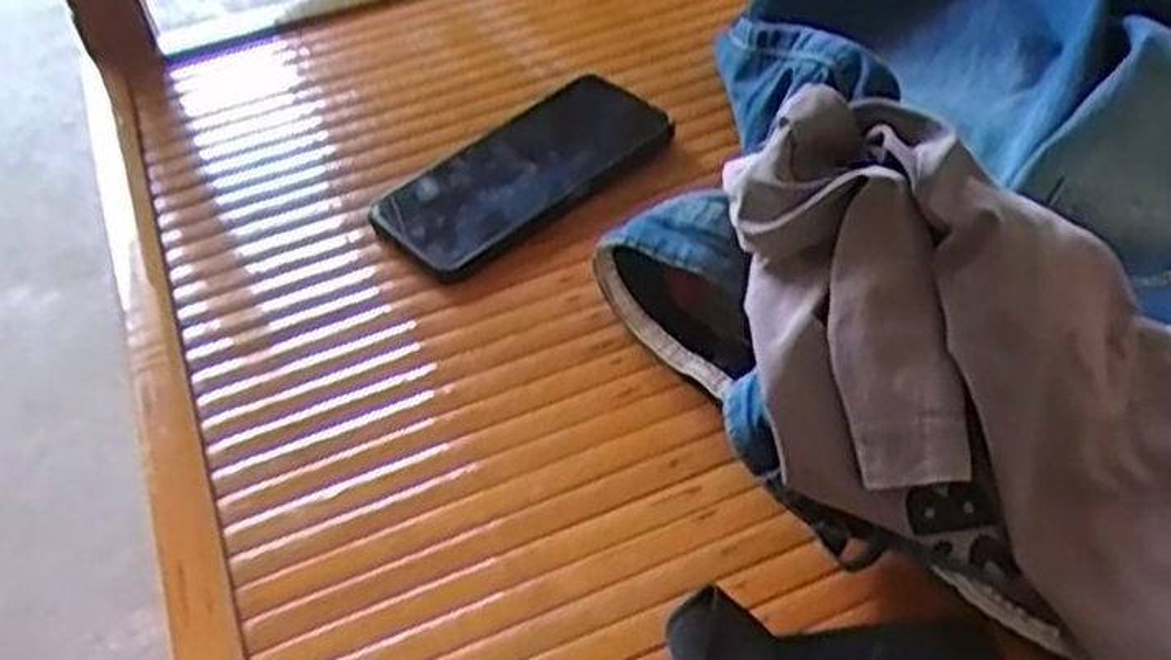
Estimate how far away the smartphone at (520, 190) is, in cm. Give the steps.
Edges: (399, 249), (641, 100)
Actual size across the view ~ 15.4 cm
Size in the image = sqrt((641 - 399)**2 + (249 - 100)**2) = 284 px
Focal length ~ 1140 px
Distance = focal length * actual size / size in the image = 1140 * 15.4 / 284 = 61.8 cm
